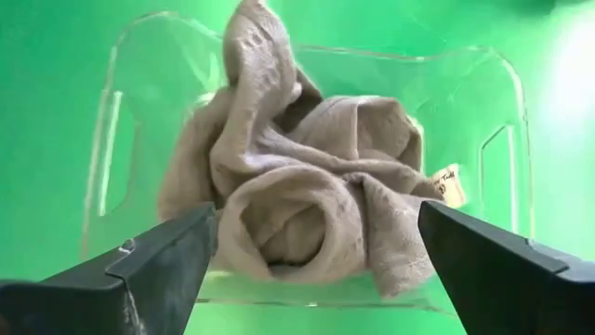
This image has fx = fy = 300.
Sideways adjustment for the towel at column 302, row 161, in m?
Best guess: 0.008 m left.
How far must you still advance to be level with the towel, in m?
0.077 m or so.
